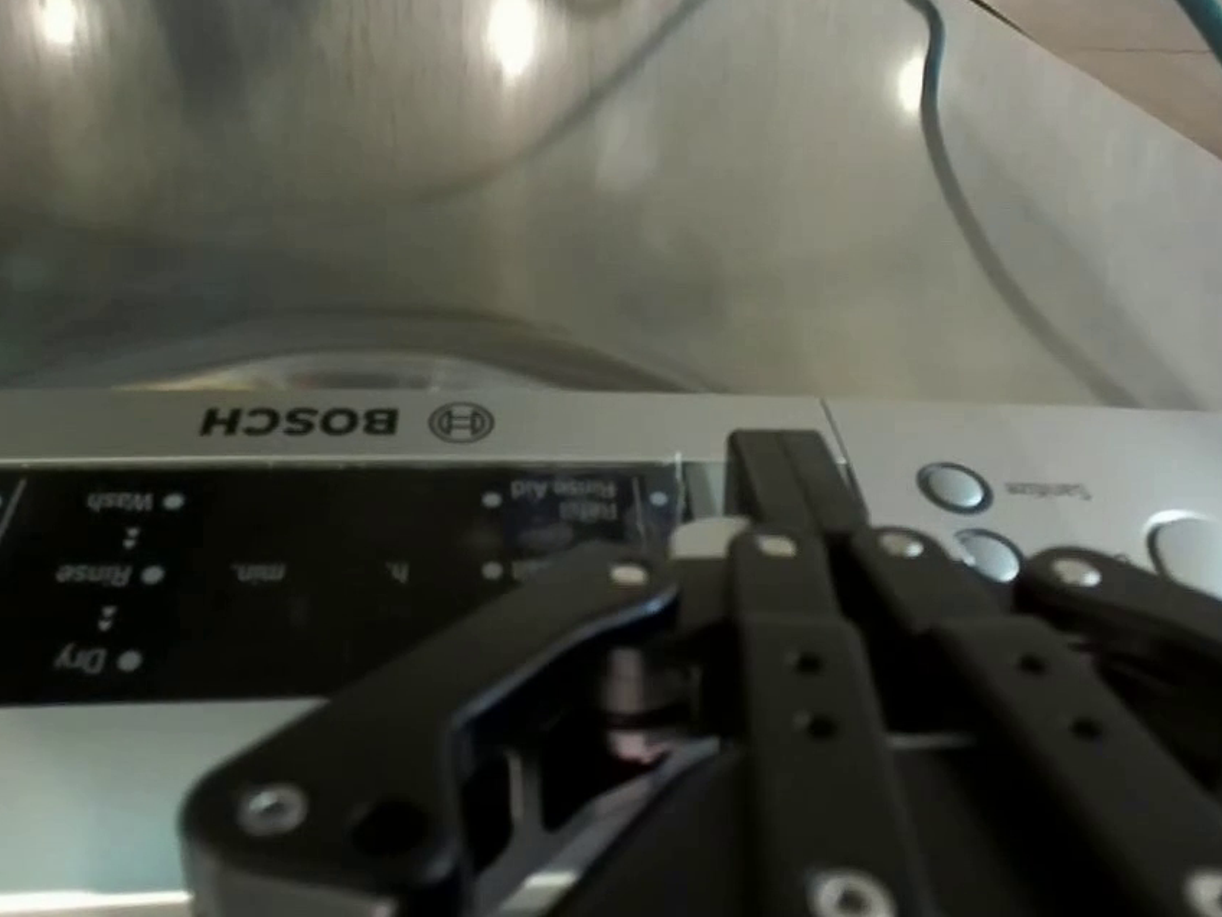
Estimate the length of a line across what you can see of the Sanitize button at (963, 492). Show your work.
Actual size ≈ 1.3 cm
Opposite edges: (920, 470), (989, 505)
Size in pixels = √((989 - 920)² + (505 - 470)²) = 77 px
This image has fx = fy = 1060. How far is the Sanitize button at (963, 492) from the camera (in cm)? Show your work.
Depth = focal length · actual size / size in pixels = 1060 · 1.3 / 77 = 17.9 cm
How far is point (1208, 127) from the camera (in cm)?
43.0
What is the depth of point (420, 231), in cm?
30.0
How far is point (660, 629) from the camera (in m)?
0.12
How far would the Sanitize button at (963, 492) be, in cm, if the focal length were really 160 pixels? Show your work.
Depth = focal length · actual size / size in pixels = 160 · 1.3 / 77 = 2.7 cm
